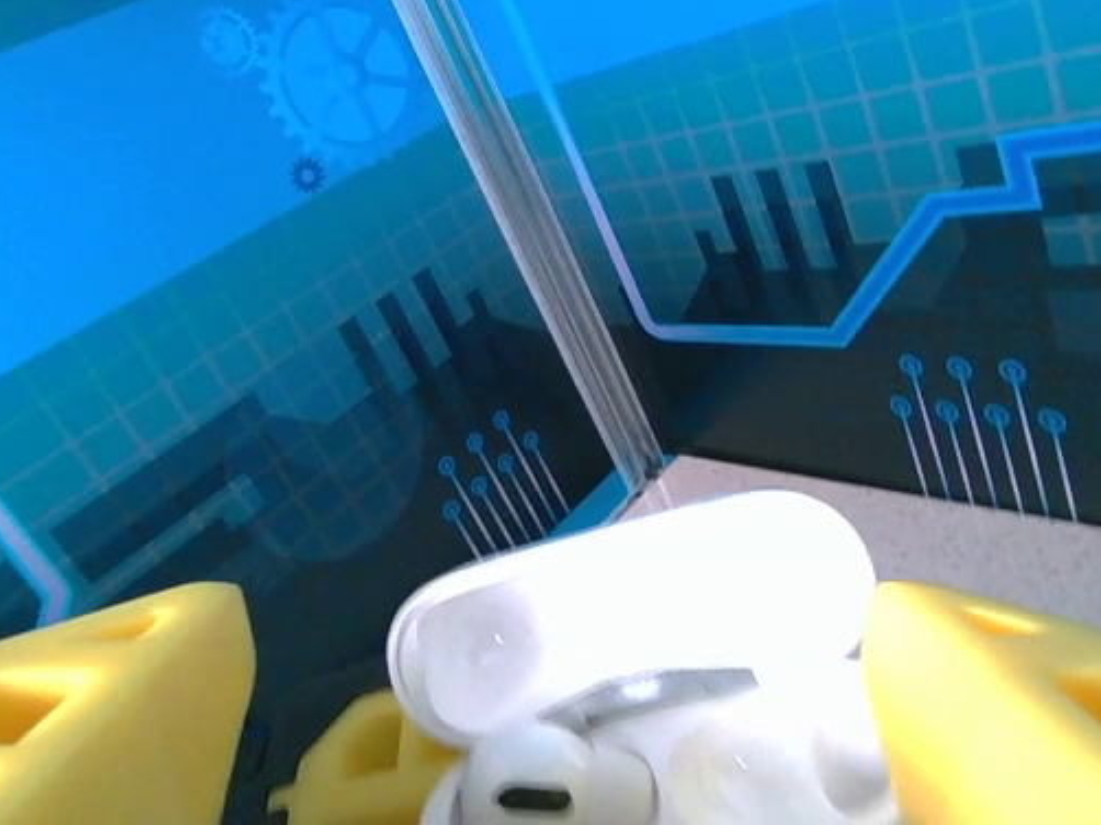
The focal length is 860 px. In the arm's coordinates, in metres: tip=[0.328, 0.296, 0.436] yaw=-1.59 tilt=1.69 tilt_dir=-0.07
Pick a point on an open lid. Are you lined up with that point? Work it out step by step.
Open lid: pixel (652, 593)
Spot straight below the gripper: (618, 746)
Gap right in the image ≈ 0.010 m
Gap up in the image ≈ 0.008 m
Image right, in the arm's axes = (cos(yaw), sin(yaw)) = (cos(-1.59), sin(-1.59)) = (-0.019, -1.000)
Image up, in the arm's axes = (-sin(yaw), cos(yaw)) = (1.000, -0.019)
Move = gap right * image right + gap up * image up = 0.010 * (-0.019, -1.000) + 0.008 * (1.000, -0.019) = (0.008, -0.010) m
New position = tip + move = (0.328, 0.296) + (0.008, -0.010) = (0.336, 0.286) m
Length of the move = sqrt(0.008^2 + (-0.010)^2) = 0.013 m
Lined up (within 0.02 m)? 0.013 < 0.02, so yes
